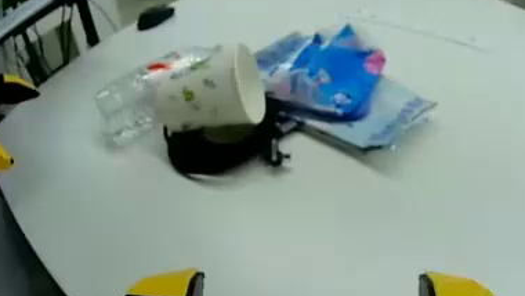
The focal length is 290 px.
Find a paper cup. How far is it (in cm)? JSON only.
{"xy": [217, 91], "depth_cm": 21.6}
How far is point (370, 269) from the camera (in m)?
0.18
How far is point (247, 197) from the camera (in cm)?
22.4
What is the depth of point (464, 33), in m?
0.49
